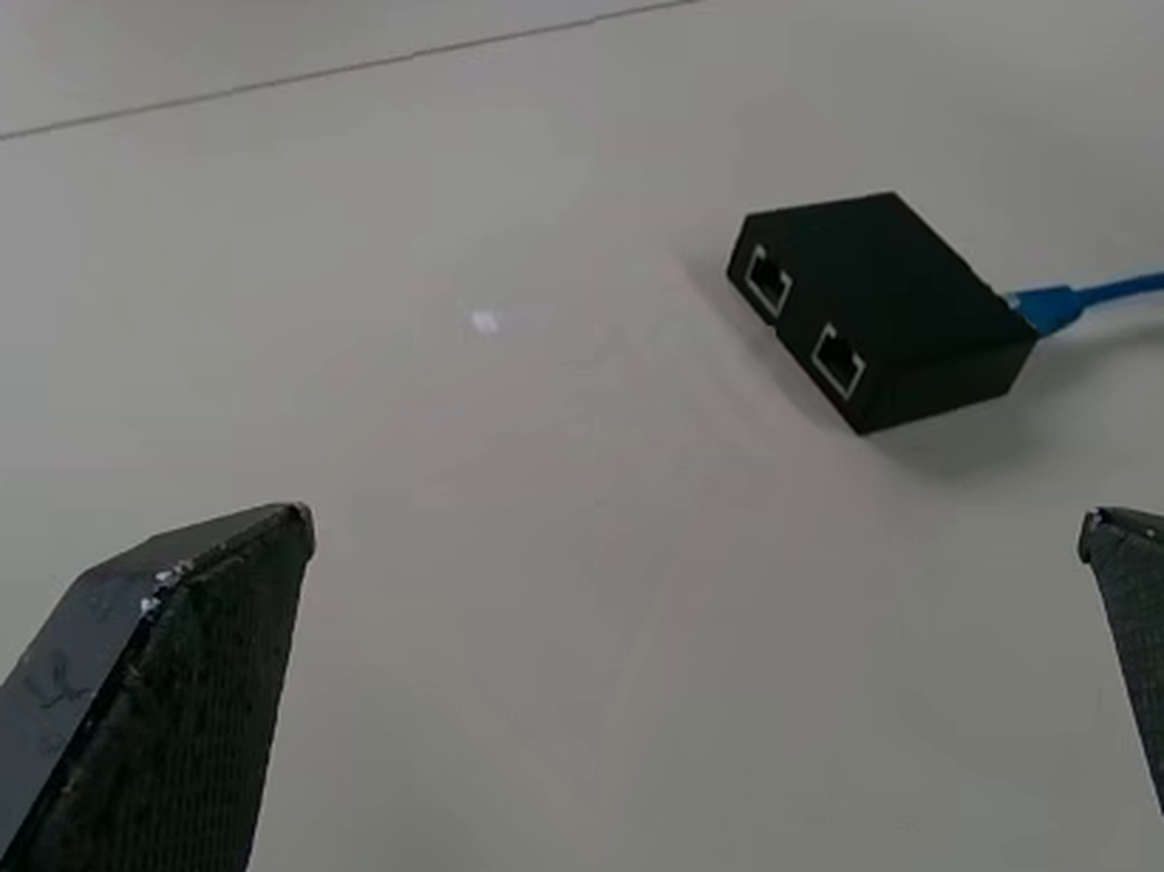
For my lab report, what is the width of the small black box seen at column 868, row 298, in centimetres? A rough figure will do. Format: JSON
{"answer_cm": 6}
Need depth of the small black box seen at column 868, row 298 from the camera. Give it in centimetres. A rough figure will do. Format: JSON
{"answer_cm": 24}
